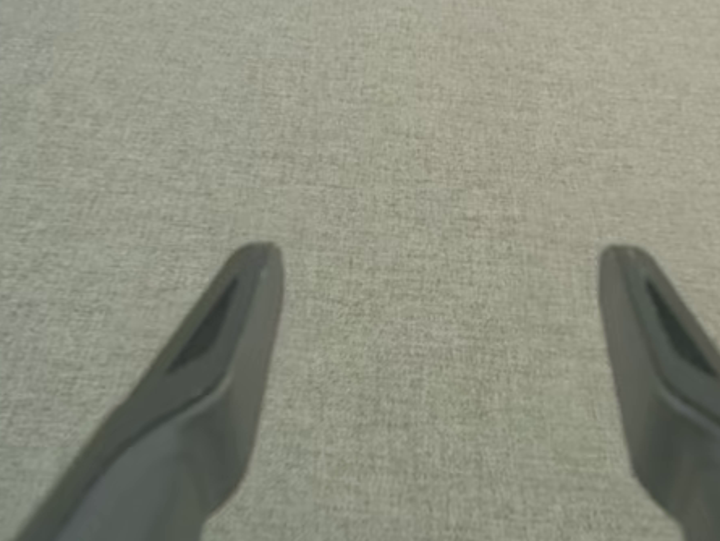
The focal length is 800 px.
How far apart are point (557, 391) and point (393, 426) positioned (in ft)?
0.14

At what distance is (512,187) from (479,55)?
2.89 inches

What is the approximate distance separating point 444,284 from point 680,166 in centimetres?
9.8

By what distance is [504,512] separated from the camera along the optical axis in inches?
6.74

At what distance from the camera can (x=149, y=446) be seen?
0.08 metres

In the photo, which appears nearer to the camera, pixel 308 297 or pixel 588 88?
pixel 308 297

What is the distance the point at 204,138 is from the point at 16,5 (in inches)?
4.21

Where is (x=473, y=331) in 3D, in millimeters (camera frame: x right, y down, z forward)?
(29, 15, 200)

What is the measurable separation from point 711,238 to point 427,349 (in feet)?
0.32

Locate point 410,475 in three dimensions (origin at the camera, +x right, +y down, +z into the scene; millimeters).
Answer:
(11, 45, 175)

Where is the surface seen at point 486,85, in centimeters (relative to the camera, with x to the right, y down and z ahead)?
(4.5, -6.5, 27.2)

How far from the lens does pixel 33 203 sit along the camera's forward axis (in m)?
0.22

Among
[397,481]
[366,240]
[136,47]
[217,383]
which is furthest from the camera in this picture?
[136,47]

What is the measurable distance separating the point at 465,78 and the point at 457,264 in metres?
0.09

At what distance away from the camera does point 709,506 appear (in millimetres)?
77

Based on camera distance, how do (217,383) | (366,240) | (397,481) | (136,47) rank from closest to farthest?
1. (217,383)
2. (397,481)
3. (366,240)
4. (136,47)

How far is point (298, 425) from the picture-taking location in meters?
0.18

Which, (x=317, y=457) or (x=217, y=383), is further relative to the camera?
(x=317, y=457)

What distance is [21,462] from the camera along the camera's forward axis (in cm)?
17.2

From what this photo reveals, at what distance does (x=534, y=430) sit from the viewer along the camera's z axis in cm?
18.4

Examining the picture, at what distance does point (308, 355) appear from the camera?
0.632 feet

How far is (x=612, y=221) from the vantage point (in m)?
0.23
